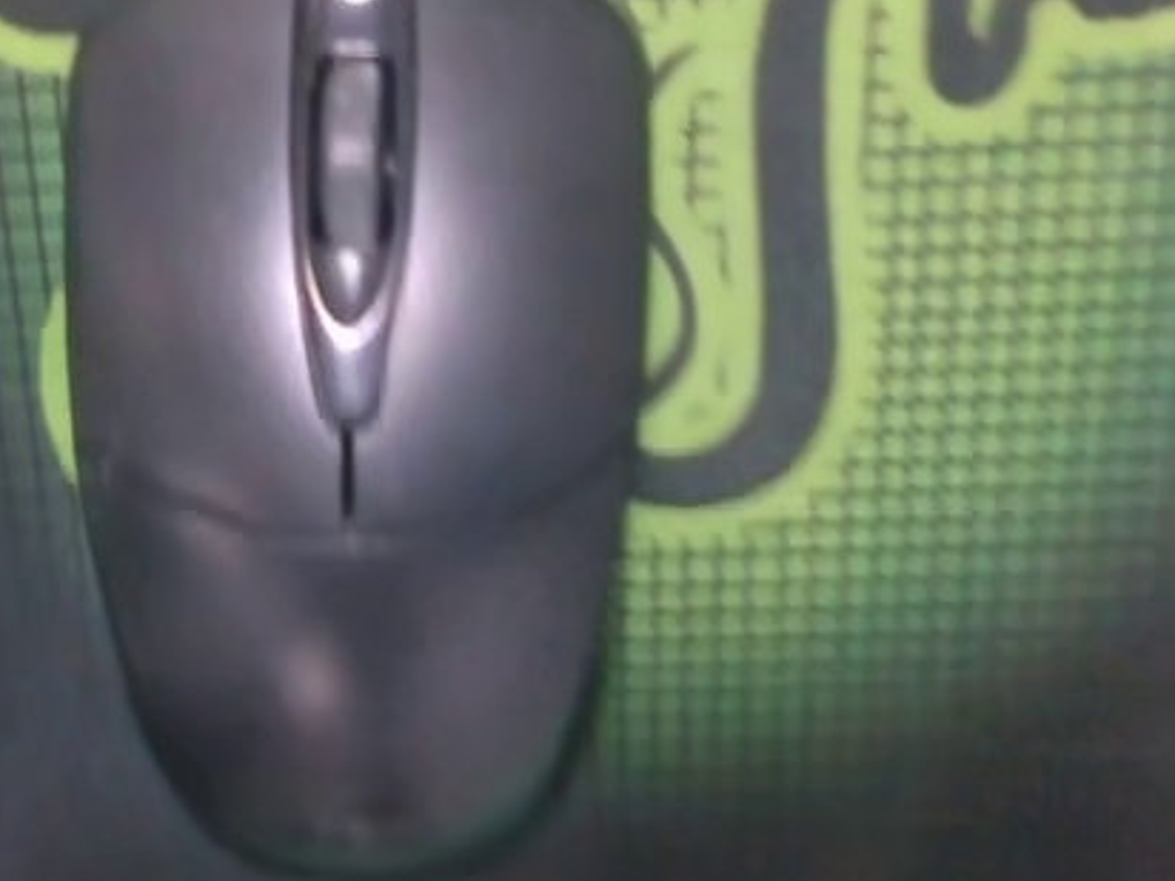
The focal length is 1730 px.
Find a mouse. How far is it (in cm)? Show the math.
Location: (357, 252)
Opposite edges: (69, 366), (643, 366)
Size in the image = 643 − 69 = 574 px
Real size ≈ 5.6 cm
Distance = focal length × real size ÷ size in the image = 1730 × 5.6 ÷ 574 = 16.9 cm
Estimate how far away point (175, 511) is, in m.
0.17
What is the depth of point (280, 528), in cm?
16.9
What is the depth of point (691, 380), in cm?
19.6
